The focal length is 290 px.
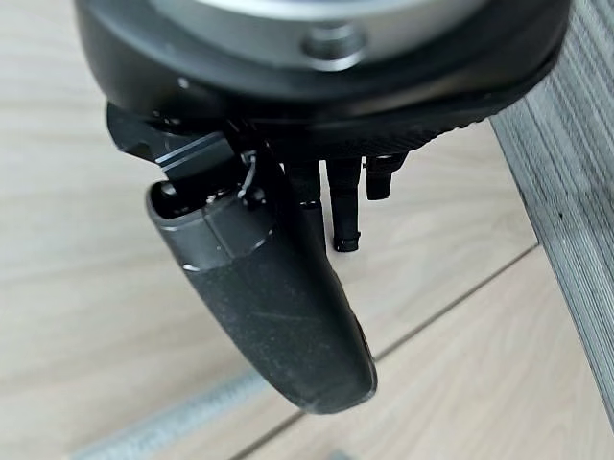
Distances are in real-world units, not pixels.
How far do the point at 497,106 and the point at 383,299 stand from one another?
0.699 ft

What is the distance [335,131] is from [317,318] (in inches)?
1.80

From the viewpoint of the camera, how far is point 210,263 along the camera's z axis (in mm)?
60

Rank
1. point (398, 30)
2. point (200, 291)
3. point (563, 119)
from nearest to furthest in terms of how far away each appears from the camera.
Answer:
point (398, 30), point (200, 291), point (563, 119)

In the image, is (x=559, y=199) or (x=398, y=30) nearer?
(x=398, y=30)

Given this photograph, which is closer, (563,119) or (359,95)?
(359,95)

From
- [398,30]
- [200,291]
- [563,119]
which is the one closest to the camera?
[398,30]

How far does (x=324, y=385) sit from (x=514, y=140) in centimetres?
67.2

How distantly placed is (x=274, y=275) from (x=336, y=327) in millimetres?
27

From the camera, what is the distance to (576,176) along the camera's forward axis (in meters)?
0.515

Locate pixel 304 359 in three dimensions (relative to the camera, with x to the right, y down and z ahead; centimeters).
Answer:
(0.0, 3.3, 8.0)

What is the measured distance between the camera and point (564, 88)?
19.96 inches

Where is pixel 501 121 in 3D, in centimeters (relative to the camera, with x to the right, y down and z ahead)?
(38.9, -23.3, 58.2)

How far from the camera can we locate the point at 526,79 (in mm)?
57

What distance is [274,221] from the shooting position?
0.063 metres

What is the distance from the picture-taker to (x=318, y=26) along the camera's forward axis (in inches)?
1.73

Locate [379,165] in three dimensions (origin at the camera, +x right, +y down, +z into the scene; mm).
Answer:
(40, -40, 157)

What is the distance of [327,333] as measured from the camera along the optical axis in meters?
0.079

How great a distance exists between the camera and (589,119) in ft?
1.609

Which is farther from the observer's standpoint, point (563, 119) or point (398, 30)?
point (563, 119)

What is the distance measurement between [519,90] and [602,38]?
2.173ft

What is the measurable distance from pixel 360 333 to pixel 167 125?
7.7 cm

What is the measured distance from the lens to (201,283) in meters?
0.063
